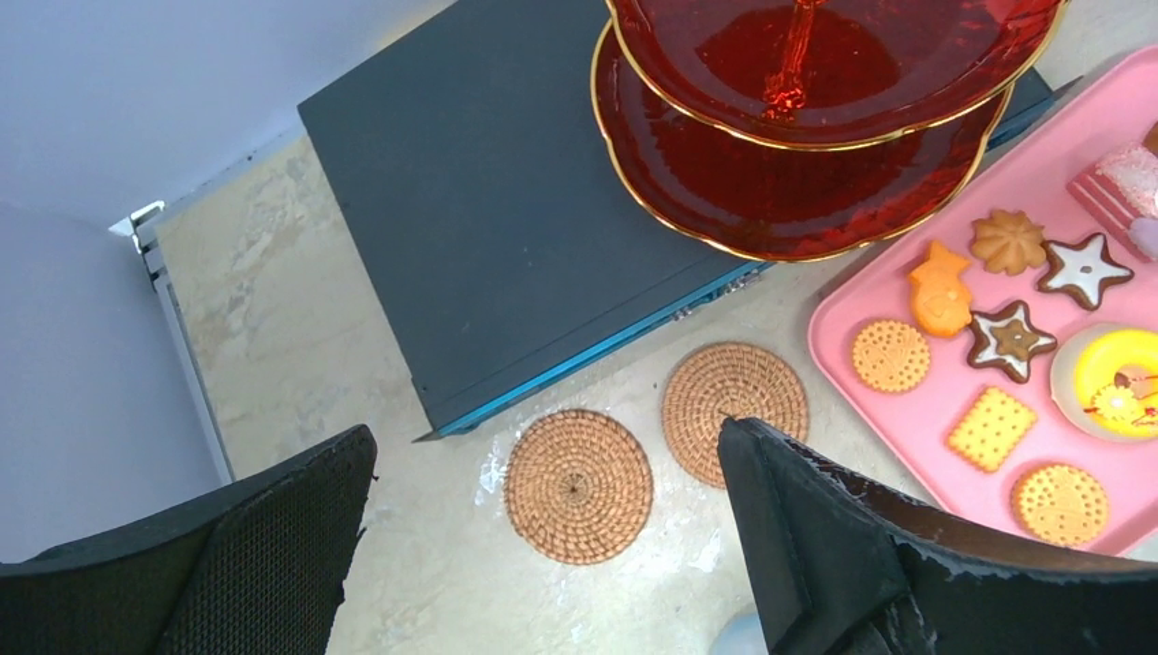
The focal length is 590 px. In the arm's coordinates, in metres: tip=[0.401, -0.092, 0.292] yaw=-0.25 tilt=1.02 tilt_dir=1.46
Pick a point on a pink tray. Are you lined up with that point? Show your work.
Pink tray: pixel (1108, 116)
Going straight down, the gripper lands at: (660, 435)
Offset right in the image: about 0.292 m
Offset up in the image: about 0.203 m
Image right, in the arm's axes = (cos(yaw), sin(yaw)) = (cos(-0.25), sin(-0.25)) = (0.969, -0.247)
Image up, in the arm's axes = (-sin(yaw), cos(yaw)) = (0.247, 0.969)
Move = offset right * image right + offset up * image up = 0.292 * (0.969, -0.247) + 0.203 * (0.247, 0.969) = (0.333, 0.125) m
Target = tip + move = (0.401, -0.092) + (0.333, 0.125) = (0.734, 0.033) m
Distance to move = sqrt(0.333^2 + 0.125^2) = 0.356 m
Lined up (within 0.02 m)? 0.356 >= 0.02, so no
